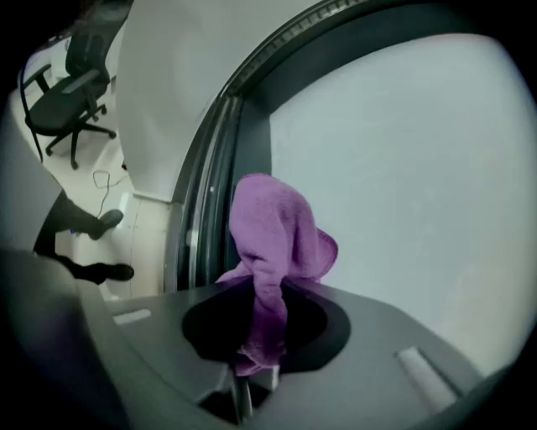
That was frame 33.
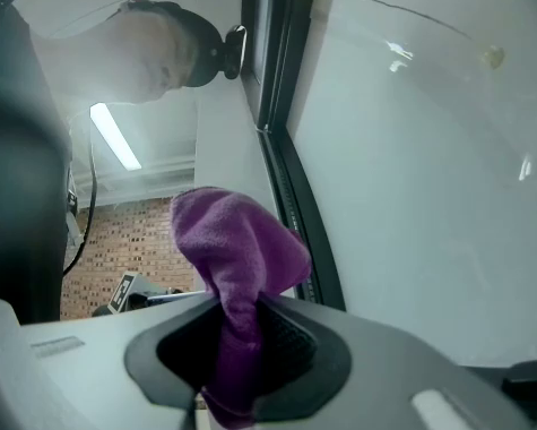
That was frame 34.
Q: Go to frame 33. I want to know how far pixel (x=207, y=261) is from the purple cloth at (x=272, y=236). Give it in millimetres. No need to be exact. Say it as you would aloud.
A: fifty-three millimetres
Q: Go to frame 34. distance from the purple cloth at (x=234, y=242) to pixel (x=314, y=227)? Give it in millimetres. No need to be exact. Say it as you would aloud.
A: three hundred ninety-six millimetres
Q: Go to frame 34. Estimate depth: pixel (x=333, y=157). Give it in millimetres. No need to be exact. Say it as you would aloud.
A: three hundred ninety-nine millimetres
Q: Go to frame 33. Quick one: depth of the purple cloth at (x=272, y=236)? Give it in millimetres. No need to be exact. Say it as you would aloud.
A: ninety-five millimetres
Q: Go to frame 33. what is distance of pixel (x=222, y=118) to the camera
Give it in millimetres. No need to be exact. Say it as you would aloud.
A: one hundred twenty-eight millimetres
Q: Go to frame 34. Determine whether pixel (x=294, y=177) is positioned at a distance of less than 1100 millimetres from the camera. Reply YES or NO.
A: YES
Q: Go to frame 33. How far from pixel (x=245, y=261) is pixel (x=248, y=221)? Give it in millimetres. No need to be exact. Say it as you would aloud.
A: thirty-two millimetres
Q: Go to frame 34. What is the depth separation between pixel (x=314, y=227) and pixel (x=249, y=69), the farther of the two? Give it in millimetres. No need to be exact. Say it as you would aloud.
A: five hundred sixteen millimetres
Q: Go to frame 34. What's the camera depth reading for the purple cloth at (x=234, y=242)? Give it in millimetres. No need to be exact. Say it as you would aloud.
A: ninety-five millimetres
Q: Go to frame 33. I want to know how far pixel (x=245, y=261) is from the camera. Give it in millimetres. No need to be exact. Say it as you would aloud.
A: ninety-six millimetres
